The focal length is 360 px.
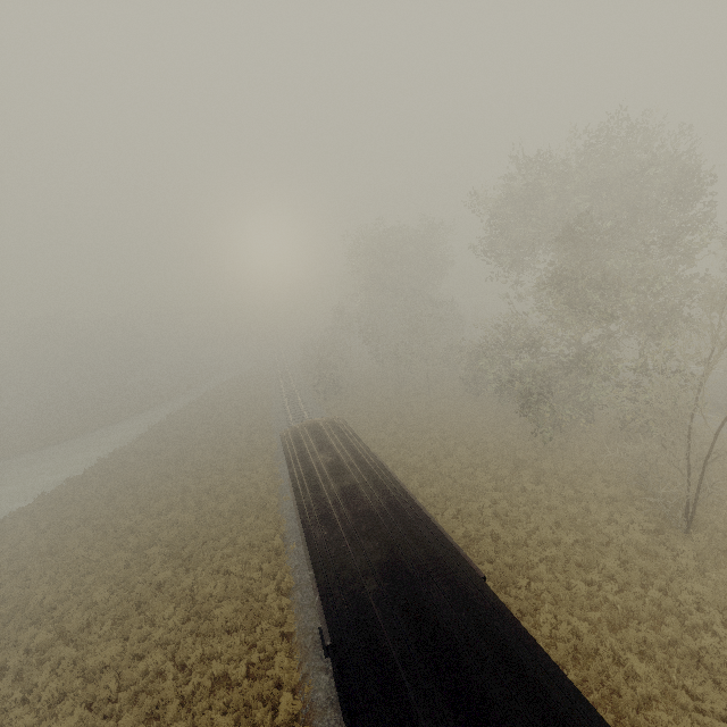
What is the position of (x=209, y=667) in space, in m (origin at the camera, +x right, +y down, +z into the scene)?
(-5.45, 10.76, 12.87)

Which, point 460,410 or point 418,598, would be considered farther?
point 460,410

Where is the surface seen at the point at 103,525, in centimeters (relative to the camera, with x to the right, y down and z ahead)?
(-1656, 1033, 2319)

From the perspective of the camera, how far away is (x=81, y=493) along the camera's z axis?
28562 mm

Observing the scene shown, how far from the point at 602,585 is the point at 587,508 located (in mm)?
4818

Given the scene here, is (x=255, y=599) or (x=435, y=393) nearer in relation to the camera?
(x=255, y=599)

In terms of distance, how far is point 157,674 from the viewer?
43.1 ft

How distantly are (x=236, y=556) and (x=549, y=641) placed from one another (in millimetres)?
14173

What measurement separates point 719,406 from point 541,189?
19.2 metres

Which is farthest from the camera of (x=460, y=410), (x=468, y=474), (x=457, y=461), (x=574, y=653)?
(x=460, y=410)

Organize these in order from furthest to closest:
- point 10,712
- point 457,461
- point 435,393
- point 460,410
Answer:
point 435,393 > point 460,410 > point 457,461 > point 10,712

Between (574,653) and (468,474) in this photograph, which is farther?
(468,474)

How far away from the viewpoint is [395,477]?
12.9m

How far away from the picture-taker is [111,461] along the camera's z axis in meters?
34.4

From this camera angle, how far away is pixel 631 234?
1858 centimetres

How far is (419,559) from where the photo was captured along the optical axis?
28.4 feet
